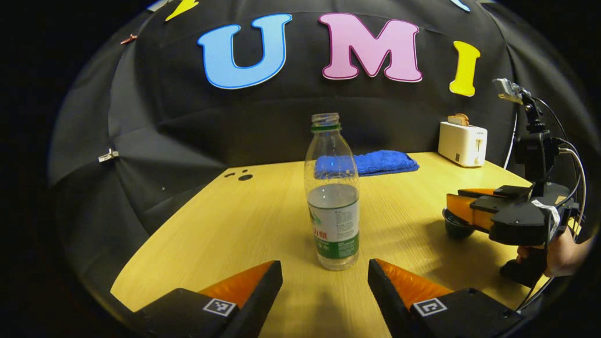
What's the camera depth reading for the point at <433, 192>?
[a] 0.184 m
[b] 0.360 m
b
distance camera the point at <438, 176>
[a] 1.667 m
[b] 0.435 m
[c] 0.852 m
b
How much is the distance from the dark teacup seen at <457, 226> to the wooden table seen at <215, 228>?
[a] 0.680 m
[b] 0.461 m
b
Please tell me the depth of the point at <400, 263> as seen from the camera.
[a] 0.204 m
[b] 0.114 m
a
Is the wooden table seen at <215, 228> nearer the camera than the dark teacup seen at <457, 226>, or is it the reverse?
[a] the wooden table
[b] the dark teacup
b
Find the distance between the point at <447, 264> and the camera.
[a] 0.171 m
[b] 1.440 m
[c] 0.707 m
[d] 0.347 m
a
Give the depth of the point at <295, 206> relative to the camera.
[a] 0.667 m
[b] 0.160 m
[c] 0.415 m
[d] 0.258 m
c
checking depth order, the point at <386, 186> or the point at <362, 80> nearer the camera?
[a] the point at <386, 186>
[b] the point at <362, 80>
a
